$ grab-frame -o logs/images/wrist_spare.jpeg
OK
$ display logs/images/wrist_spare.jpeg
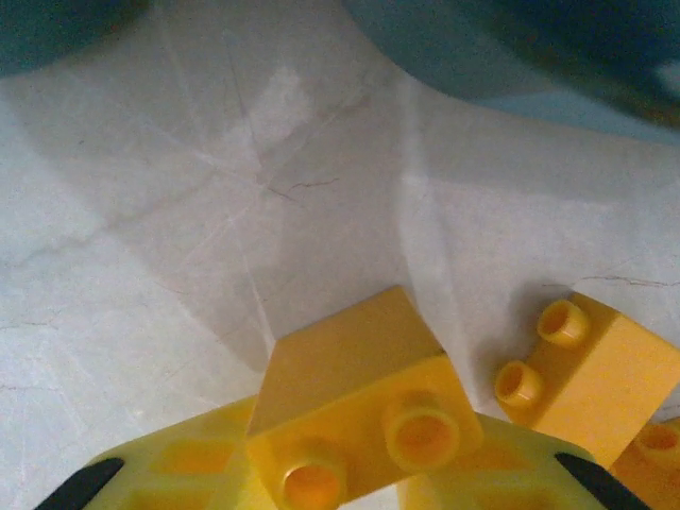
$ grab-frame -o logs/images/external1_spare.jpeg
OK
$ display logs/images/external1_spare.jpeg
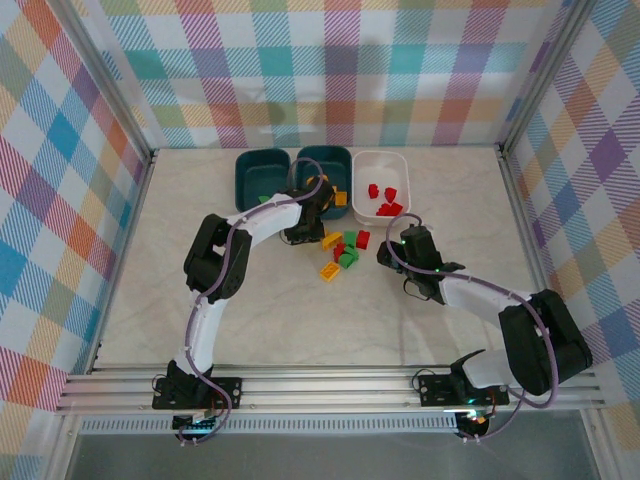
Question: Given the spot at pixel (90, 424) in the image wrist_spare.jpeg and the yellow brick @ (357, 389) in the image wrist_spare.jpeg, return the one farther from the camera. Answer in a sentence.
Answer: In terms of distance to the camera, between the spot at pixel (90, 424) in the image wrist_spare.jpeg and the yellow brick @ (357, 389) in the image wrist_spare.jpeg the larger belongs to the spot at pixel (90, 424) in the image wrist_spare.jpeg.

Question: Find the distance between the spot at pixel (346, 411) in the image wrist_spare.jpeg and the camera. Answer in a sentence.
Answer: In camera coordinates, the spot at pixel (346, 411) in the image wrist_spare.jpeg has a depth of 6.1cm.

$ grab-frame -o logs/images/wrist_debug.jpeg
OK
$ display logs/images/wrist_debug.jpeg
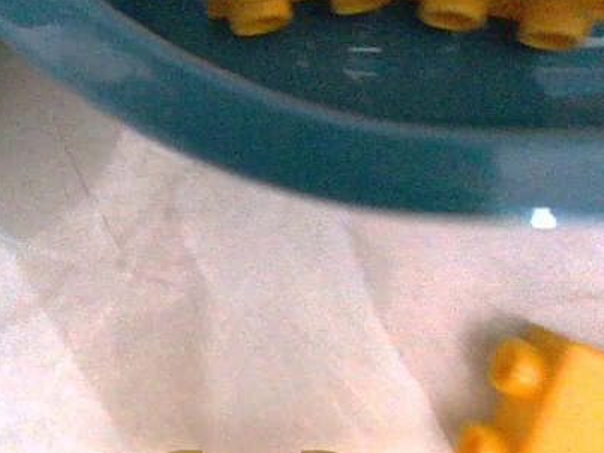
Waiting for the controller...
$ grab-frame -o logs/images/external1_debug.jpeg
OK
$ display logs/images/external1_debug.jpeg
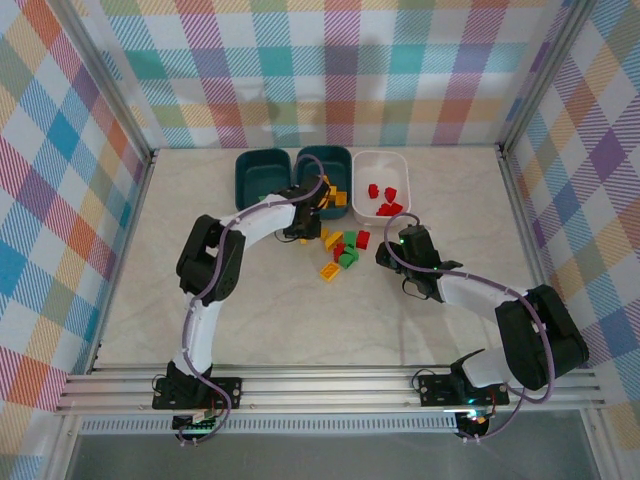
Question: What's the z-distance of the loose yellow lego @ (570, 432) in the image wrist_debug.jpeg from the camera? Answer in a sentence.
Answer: The loose yellow lego @ (570, 432) in the image wrist_debug.jpeg has a depth from the camera of 9.5cm.

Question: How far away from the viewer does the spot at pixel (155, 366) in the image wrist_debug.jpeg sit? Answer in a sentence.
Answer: The camera is separated from the spot at pixel (155, 366) in the image wrist_debug.jpeg by 10.4cm.

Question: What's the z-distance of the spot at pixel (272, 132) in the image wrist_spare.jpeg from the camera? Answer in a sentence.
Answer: The spot at pixel (272, 132) in the image wrist_spare.jpeg appears at a camera distance of 8.6cm.

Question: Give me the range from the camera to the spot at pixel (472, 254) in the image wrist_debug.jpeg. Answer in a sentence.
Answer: The photo places the spot at pixel (472, 254) in the image wrist_debug.jpeg at a depth of 10.8cm.

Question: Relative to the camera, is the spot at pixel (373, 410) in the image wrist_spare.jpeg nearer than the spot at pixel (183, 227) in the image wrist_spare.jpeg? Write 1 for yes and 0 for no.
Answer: 1

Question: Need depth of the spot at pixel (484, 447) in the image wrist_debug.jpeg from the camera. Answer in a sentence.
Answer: The depth at the spot at pixel (484, 447) in the image wrist_debug.jpeg is 9.9cm.

